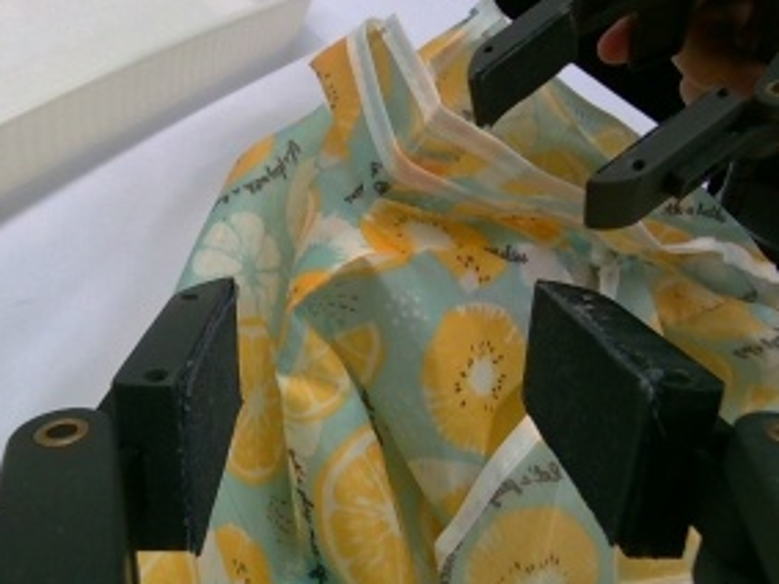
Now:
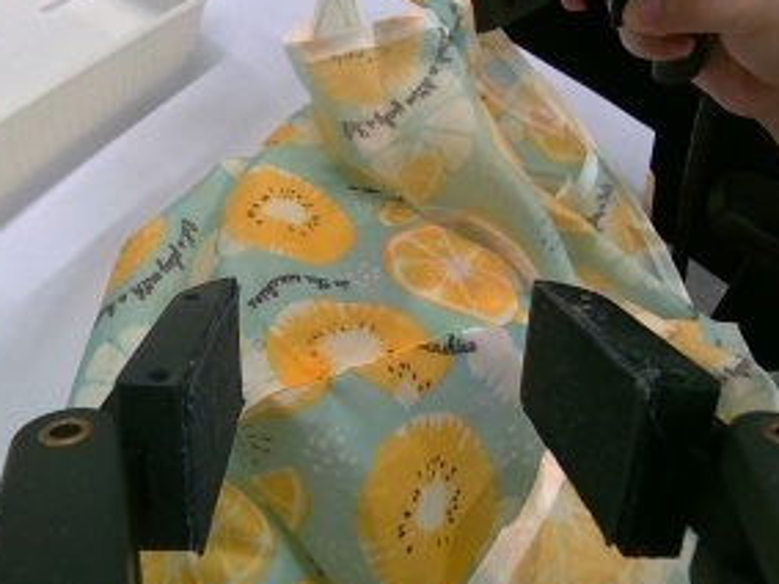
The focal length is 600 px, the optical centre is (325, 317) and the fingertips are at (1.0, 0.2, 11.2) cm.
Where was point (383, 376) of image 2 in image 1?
[453, 262]
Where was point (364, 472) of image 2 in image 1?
[433, 329]
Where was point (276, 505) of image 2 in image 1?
[354, 359]
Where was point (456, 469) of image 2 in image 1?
[502, 357]
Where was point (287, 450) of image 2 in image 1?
[372, 305]
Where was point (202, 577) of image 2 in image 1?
[288, 403]
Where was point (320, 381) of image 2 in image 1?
[403, 254]
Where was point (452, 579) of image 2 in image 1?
[495, 437]
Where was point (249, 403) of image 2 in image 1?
[343, 263]
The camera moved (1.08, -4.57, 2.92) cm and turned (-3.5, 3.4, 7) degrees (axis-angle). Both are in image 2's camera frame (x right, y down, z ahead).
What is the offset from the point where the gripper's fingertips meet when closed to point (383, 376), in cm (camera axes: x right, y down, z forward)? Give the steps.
Same point in image 1: (453, 262)
Lens distortion: small
With the camera's turn undone = (453, 262) rotated by (3.5, -3.4, -7) degrees = (407, 213)
Disparity in y = 213 - 376 = -163 px
Pixels from centre = 213 - 317 = -104 px
Depth = (focal length × move down - pixels from centre × move ahead) / disparity = (600 × (-4.57) - (-104) × 2.92) / (-163) = (-2742 - (-303.68)) / (-163) = -2438.32 / (-163) = 15.0 cm
Right of the camera = (x - centre x) × depth / focal length = (383 - 325) × 15.0 / 600 = 1.4 cm
Down from the camera = (y - centre y) × depth / focal length = (376 - 317) × 15.0 / 600 = 1.5 cm
From the fingertips = (right, down, depth) - fingertips = (1.4, 1.5, 15.0) - (1.0, 0.2, 11.2) = (0.4, 1.3, 3.8) cm
Would closing now pinch that exact spot? no
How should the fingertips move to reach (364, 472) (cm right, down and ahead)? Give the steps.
Same point in image 1: (433, 329)
Lens distortion: small
With the camera's turn undone = (433, 329) rotated by (3.5, -3.4, -7) degrees = (395, 281)
Disparity in y = 281 - 472 = -191 px
Pixels from centre = 281 - 317 = -36 px
Depth = (focal length × move down - pixels from centre × move ahead) / disparity = (600 × (-4.57) - (-36) × 2.92) / (-191) = (-2742 - (-105.12)) / (-191) = -2636.88 / (-191) = 13.8 cm
Right of the camera = (x - centre x) × depth / focal length = (364 - 325) × 13.8 / 600 = 0.9 cm
Down from the camera = (y - centre y) × depth / focal length = (472 - 317) × 13.8 / 600 = 3.6 cm
From the fingertips = (right, down, depth) - fingertips = (0.9, 3.6, 13.8) - (1.0, 0.2, 11.2) = (-0.1, 3.4, 2.6) cm
Would closing now pinch that exact spot? no
